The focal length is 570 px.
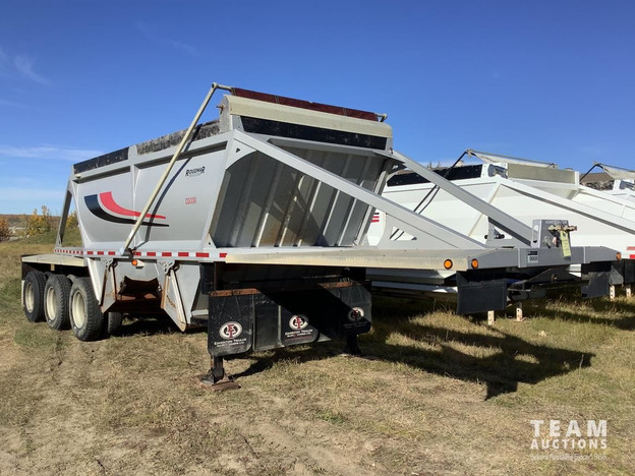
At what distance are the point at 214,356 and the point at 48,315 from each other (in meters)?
4.97

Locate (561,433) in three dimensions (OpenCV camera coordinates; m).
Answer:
(1.79, 1.44, 4.18)

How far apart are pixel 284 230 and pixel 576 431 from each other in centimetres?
329

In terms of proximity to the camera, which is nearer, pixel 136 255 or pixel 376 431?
pixel 376 431

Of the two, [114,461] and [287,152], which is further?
[287,152]

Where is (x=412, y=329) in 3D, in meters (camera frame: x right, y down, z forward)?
(1.34, 1.28, 7.98)

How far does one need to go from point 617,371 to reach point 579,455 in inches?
90.2

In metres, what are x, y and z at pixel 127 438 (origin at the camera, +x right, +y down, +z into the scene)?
(-1.41, 1.50, 4.23)

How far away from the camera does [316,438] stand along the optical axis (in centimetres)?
420

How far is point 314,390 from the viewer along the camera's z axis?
5.36 metres

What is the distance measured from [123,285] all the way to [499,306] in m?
4.56

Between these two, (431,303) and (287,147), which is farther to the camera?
(431,303)

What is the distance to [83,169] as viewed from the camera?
26.5 ft

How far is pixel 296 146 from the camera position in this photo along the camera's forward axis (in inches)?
222

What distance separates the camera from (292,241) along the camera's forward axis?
6.23 m

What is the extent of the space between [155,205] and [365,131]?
2.46 m

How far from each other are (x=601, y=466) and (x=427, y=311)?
19.3 feet

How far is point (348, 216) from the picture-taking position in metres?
6.50

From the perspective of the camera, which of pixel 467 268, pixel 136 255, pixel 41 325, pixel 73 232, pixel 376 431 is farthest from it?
pixel 73 232

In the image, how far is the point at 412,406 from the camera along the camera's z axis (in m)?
4.87

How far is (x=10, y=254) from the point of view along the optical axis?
27.8 m

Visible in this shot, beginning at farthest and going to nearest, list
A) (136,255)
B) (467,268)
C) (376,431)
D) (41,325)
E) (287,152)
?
1. (41,325)
2. (136,255)
3. (287,152)
4. (376,431)
5. (467,268)

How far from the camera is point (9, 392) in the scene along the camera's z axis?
5.43 meters
